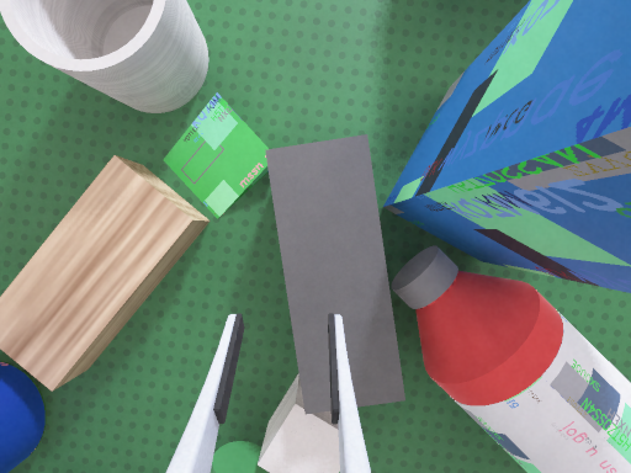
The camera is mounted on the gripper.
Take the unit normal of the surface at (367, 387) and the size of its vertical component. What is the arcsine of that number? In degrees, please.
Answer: 90
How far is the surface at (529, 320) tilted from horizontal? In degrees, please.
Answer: 42
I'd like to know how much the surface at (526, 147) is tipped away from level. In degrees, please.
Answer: 90
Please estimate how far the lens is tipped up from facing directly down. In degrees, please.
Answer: 2
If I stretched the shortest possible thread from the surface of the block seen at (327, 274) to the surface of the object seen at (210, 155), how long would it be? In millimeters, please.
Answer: 4
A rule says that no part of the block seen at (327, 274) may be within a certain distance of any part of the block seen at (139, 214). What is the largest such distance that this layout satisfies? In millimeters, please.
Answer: 45
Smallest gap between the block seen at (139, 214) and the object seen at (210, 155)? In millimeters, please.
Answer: 4
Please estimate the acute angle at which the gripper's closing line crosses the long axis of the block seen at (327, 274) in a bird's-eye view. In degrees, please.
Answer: 81
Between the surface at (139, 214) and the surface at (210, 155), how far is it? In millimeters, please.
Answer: 49
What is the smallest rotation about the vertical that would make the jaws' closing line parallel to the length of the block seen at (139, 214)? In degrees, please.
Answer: 50
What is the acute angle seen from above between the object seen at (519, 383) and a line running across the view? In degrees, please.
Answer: 45
